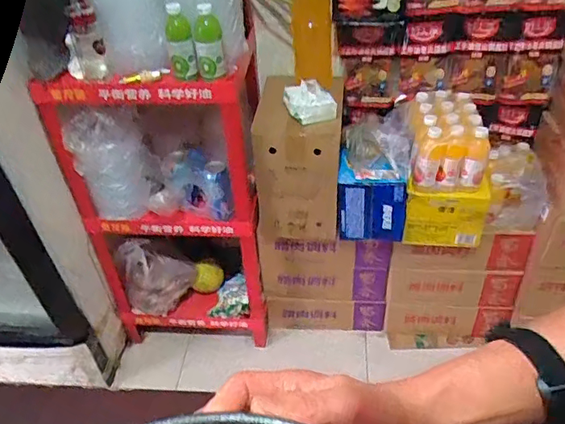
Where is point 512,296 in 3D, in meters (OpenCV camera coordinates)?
(0.655, 0.240, 1.455)

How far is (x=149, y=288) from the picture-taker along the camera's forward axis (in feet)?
4.891

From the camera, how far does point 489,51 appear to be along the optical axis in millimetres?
1196

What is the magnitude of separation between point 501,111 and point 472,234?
1.056 feet

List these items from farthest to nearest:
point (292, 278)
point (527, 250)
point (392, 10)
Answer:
point (292, 278) → point (527, 250) → point (392, 10)

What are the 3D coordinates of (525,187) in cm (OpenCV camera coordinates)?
(58.9, -5.9, 123.4)

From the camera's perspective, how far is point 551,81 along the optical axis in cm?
124.4

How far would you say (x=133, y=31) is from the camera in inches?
43.63

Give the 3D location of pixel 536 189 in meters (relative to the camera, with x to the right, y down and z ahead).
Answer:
(0.614, -0.056, 1.234)

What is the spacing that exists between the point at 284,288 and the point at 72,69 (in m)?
0.812

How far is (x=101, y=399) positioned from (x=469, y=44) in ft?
3.506

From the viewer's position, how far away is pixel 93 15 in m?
1.105

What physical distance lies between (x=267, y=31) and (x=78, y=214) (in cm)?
67.3

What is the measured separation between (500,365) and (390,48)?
39.73 inches

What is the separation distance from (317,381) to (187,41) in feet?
2.896

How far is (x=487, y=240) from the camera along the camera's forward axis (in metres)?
1.320

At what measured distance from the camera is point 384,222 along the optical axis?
128.5 cm

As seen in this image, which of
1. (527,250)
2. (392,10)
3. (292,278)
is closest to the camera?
(392,10)

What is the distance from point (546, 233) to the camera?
4.072ft

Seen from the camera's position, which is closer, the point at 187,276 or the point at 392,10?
the point at 392,10

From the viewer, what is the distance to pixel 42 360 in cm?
138.8

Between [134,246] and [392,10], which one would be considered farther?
[134,246]

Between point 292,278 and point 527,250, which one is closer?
point 527,250
